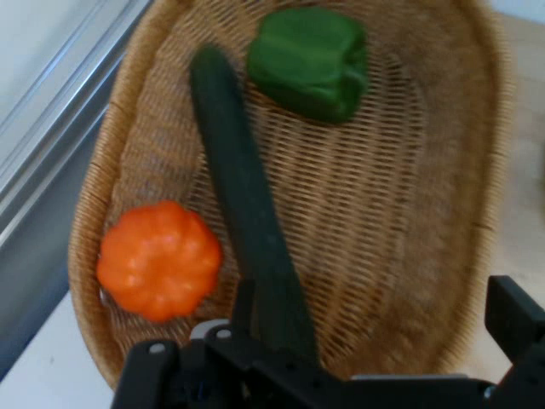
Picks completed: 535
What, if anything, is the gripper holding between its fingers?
Nothing that can be seen
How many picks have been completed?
535 picks
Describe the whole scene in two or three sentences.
A woven wicker basket seen from above holds a few vegetable-like items: a dark green pepper, a long cucumber and a small orange pumpkin. Black gripper parts show along the bottom and right edges, and a silvery metallic surface is at the left.
Find the distance between the pepper at (312, 61) and the camera. (Unit: centimeters) No need to be exact. Format: JSON
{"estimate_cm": 34}
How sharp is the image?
The image is somewhat soft and slightly blurry.
